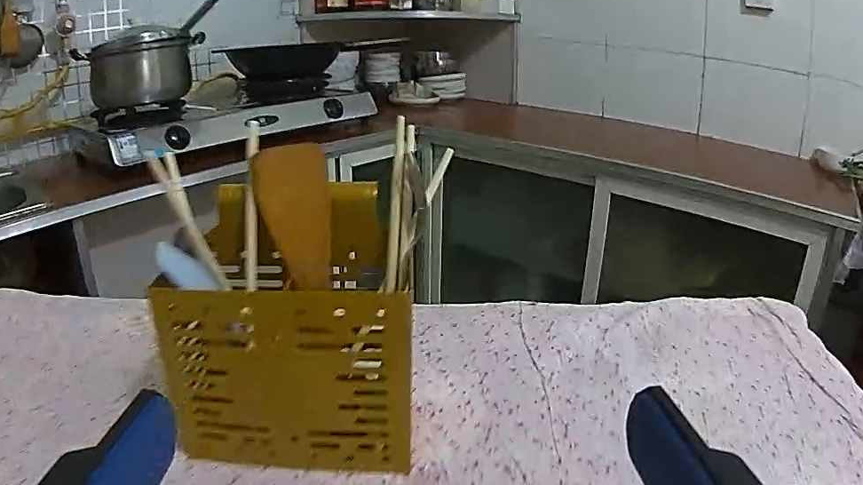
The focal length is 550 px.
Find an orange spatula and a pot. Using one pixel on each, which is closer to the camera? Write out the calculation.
Orange spatula: pixel (289, 178), depth ≈ 33.8 cm
Pot: pixel (137, 69), depth ≈ 104.1 cm
Comparison: 33.8 < 104.1
Answer: orange spatula
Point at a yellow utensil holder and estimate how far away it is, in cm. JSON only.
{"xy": [285, 378], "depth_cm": 30.5}
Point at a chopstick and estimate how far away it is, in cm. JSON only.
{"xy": [250, 202], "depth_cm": 34.1}
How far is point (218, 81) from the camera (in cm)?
152.3
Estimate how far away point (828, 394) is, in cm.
34.1
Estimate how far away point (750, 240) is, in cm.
93.1
